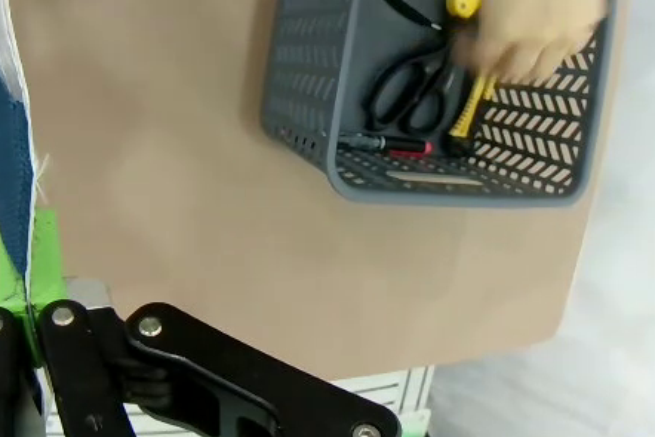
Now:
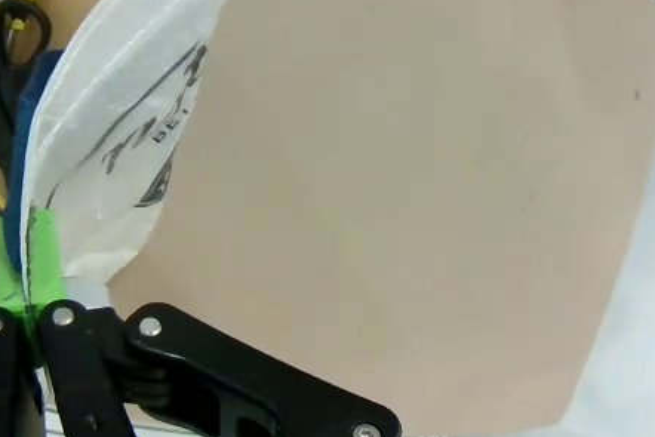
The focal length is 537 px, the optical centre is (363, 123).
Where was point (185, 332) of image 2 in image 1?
on the gripper
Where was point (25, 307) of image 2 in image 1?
on the gripper
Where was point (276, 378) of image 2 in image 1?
on the gripper
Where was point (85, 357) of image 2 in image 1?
on the gripper
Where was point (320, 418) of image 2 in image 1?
on the gripper
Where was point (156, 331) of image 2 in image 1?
on the gripper
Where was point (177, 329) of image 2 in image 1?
on the gripper
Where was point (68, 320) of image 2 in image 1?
on the gripper
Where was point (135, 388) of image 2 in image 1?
on the gripper
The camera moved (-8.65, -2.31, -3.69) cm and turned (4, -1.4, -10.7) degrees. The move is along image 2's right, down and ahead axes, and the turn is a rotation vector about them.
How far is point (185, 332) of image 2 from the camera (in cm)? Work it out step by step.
In image 1: it moves with the camera, so can't triangulate
Estimated depth ≈ 9.3 cm
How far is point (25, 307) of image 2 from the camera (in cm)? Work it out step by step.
In image 1: it moves with the camera, so can't triangulate
Estimated depth ≈ 9.5 cm
